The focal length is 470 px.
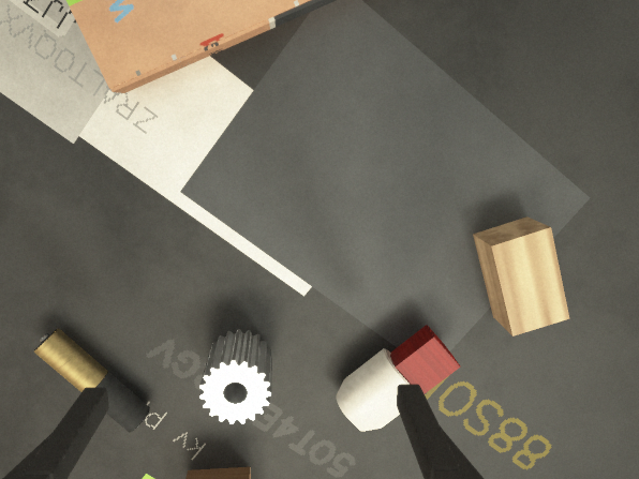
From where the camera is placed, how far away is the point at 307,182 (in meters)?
0.16

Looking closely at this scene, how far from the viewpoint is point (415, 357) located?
0.531ft

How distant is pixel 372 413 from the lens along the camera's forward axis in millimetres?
165

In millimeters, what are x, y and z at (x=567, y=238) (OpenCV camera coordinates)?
(87, -1, 170)

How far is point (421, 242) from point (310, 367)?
6.1 centimetres

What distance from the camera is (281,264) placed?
6.45 inches

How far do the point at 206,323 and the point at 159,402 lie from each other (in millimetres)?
37

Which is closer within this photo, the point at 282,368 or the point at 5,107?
the point at 5,107

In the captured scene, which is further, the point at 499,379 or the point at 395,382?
the point at 499,379

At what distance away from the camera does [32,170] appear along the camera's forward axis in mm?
148

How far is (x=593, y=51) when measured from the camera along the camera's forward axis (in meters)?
0.15

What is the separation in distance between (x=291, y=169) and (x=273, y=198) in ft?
0.04

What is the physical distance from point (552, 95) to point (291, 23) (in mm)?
88

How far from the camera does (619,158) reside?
164 mm

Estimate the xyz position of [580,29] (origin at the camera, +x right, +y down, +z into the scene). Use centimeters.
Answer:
(8.2, -6.6, 15.1)

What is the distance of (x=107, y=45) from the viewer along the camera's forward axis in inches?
5.07

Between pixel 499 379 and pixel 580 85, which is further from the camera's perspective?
pixel 499 379
